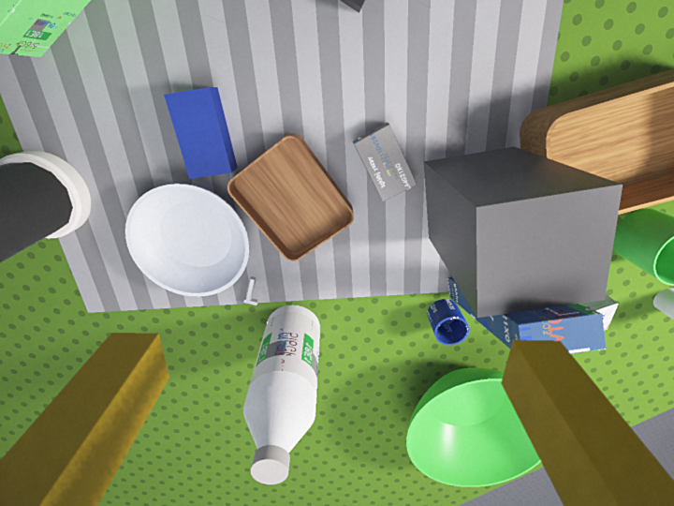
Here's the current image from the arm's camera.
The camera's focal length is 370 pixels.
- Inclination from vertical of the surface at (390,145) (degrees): 90
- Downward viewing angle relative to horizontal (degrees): 66
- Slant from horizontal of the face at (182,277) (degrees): 47
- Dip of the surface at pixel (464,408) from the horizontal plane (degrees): 0
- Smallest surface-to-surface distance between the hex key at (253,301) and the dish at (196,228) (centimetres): 2.1
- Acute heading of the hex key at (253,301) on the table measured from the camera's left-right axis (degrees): 74
